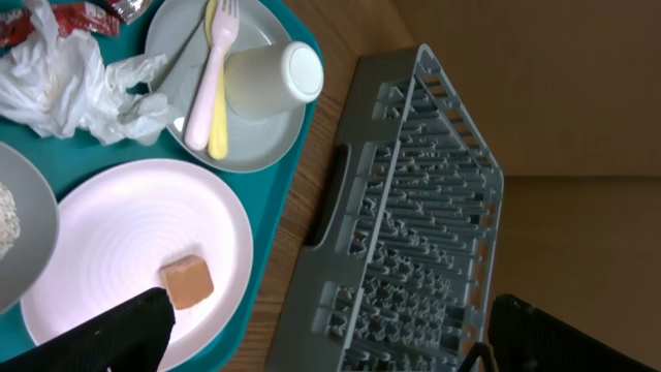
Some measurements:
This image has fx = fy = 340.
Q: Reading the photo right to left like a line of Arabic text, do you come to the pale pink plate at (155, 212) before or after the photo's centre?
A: after
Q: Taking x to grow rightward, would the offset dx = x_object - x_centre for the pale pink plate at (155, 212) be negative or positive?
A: negative
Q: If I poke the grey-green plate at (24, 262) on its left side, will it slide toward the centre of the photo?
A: yes
